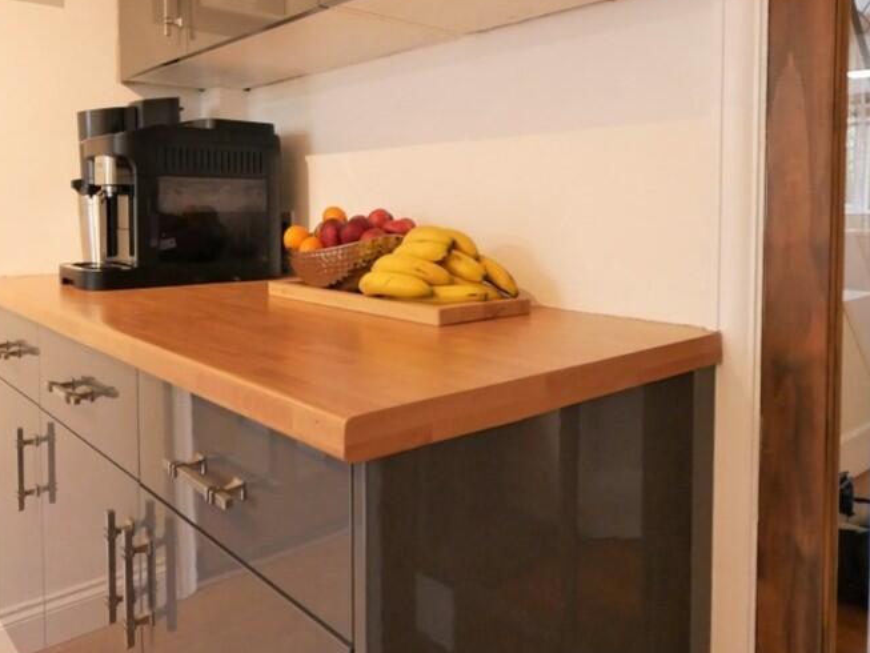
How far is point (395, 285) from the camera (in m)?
1.114
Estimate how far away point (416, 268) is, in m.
1.105
